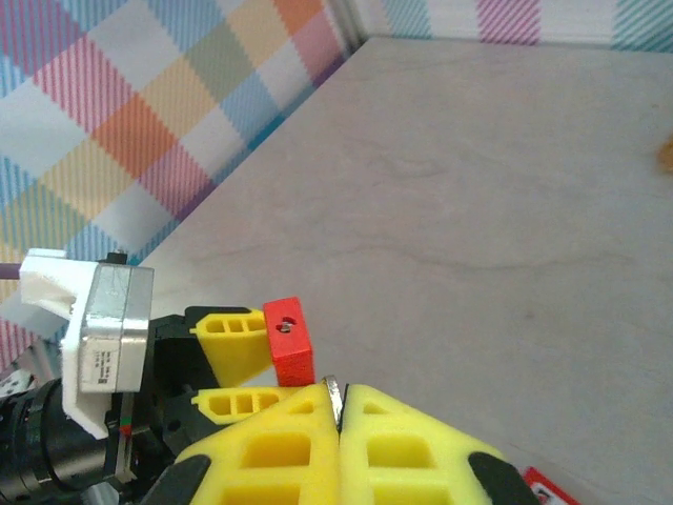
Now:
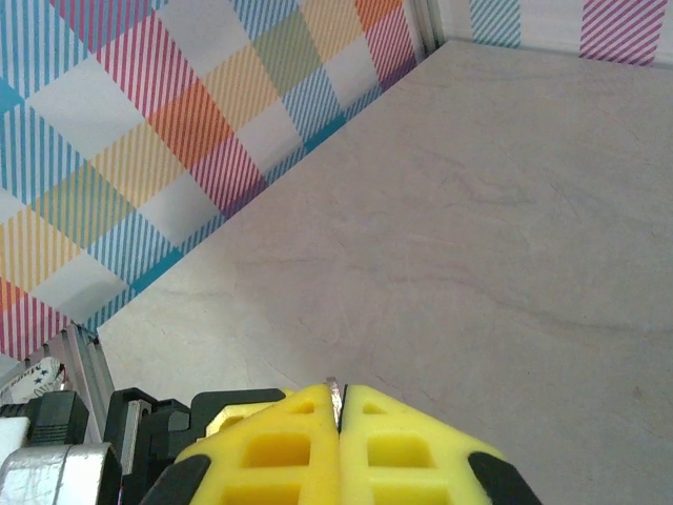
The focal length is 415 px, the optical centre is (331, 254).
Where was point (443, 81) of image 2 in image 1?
[367, 75]
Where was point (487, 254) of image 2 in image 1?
[409, 221]
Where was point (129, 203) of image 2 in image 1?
[83, 216]
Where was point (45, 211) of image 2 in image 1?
[2, 232]
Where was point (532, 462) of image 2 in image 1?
[450, 385]
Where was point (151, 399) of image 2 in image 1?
moved
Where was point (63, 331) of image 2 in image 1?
[31, 348]
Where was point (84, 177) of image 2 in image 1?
[35, 195]
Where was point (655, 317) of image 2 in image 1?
[542, 253]
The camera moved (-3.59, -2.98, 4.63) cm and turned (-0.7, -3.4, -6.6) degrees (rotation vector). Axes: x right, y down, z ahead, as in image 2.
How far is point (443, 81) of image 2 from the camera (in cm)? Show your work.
Same point in image 1: (367, 75)
Lens distortion: small
Corrected for the turn = (367, 75) rotated by (0.7, 3.4, 6.6) degrees = (413, 74)
Shift in x = 413 - 443 = -30 px
Pixels from centre = 413 - 331 = 82 px
Depth = (focal length * move right - pixels from centre * move ahead) / shift = (415 * (-3.59) - 82 * 4.63) / (-30) = (-1489.85 - 379.66) / (-30) = -1869.51 / (-30) = 62.3 cm
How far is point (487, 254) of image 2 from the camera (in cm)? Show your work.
Same point in image 1: (409, 221)
Lens distortion: small
Corrected for the turn = (409, 221) rotated by (0.7, 3.4, 6.6) degrees = (438, 226)
Shift in x = 438 - 487 = -49 px
Pixels from centre = 438 - 331 = 107 px
Depth = (focal length * move right - pixels from centre * move ahead) / shift = (415 * (-3.59) - 107 * 4.63) / (-49) = (-1489.85 - 495.41) / (-49) = -1985.26 / (-49) = 40.5 cm
